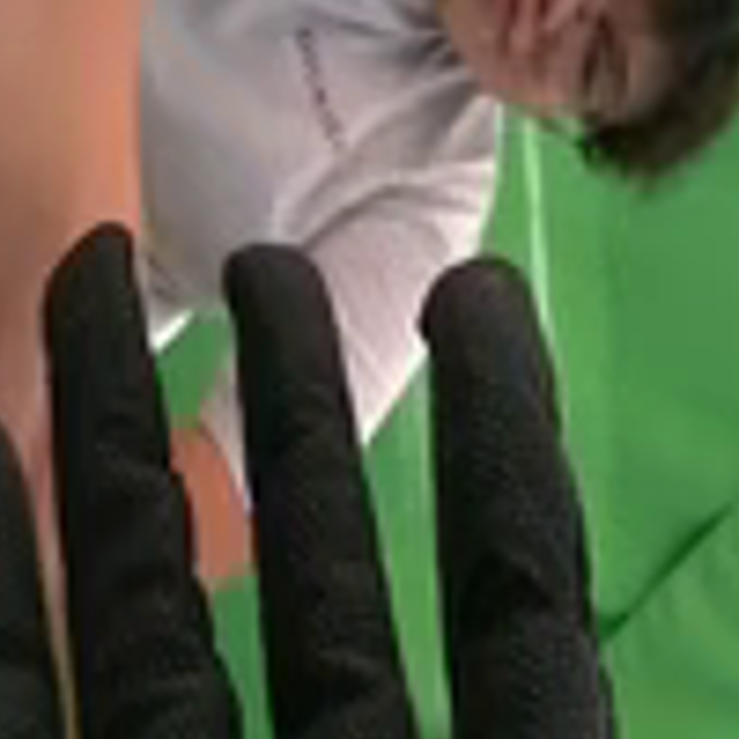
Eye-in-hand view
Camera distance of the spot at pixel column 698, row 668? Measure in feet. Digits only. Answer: 4.8
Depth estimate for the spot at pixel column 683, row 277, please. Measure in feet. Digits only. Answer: 4.8
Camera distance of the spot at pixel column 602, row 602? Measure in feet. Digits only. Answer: 4.7
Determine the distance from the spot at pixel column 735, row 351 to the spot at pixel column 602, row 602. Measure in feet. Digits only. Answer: 1.1
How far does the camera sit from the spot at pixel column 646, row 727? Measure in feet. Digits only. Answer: 4.8
